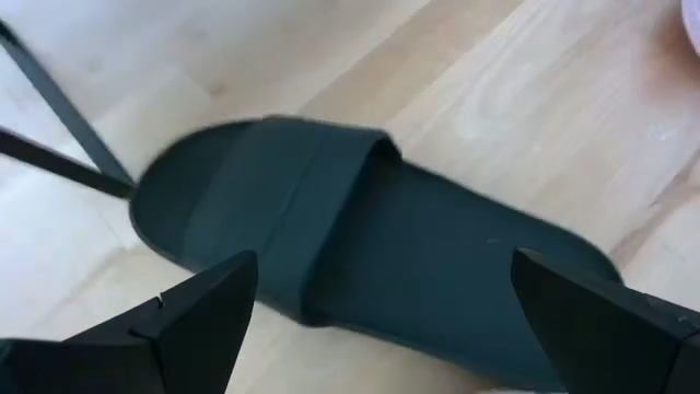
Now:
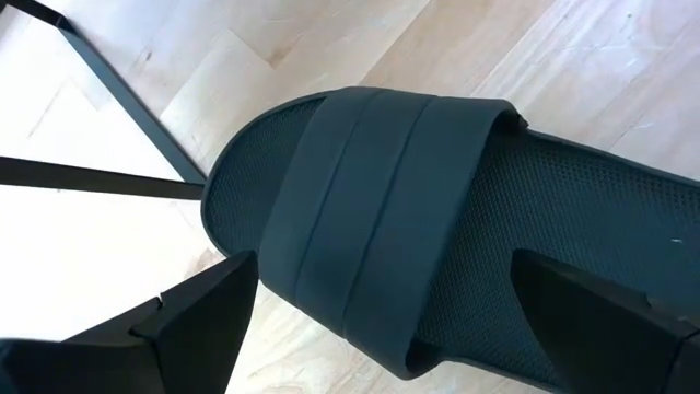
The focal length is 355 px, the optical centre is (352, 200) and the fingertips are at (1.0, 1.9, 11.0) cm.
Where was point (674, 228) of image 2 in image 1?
[491, 233]
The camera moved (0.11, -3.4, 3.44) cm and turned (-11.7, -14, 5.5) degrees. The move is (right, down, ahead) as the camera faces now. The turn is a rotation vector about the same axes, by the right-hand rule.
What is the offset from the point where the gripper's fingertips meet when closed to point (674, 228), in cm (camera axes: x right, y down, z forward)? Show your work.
In image 1: (491, 233)
Lens distortion: small
Without the rotation = (491, 233) rotated by (11.7, 14, -5.5) degrees = (605, 139)
Parallax in y = 139 - 228 = -89 px
Pixels from centre = 139 - 200 = -61 px
Depth = (focal length × move down - pixels from centre × move ahead) / parallax = (355 × (-3.4) - (-61) × 3.44) / (-89) = (-1207 - (-209.84)) / (-89) = -997.16 / (-89) = 11.2 cm
Right of the camera = (x - centre x) × depth / focal length = (674 - 352) × 11.2 / 355 = 10.2 cm
Down from the camera = (y - centre y) × depth / focal length = (228 - 200) × 11.2 / 355 = 0.9 cm
Offset = (right, down, depth) - fingertips = (10.2, 0.9, 11.2) - (1.0, 1.9, 11.0) = (9.2, -1.0, 0.2) cm
Between the fingers? no
